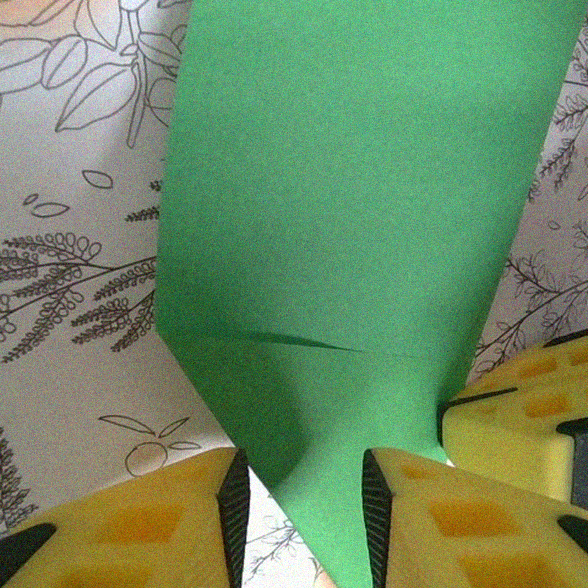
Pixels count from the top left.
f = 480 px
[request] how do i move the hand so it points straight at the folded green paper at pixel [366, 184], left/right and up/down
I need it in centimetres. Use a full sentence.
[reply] Lining the jaws up with the folded green paper at pixel [366, 184] requires a translation of 1.4 cm right and 4.6 cm up.
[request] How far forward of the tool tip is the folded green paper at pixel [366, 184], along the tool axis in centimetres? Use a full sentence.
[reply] In the pointing direction, the distance still to close between the jaws and the folded green paper at pixel [366, 184] is 4.2 cm.
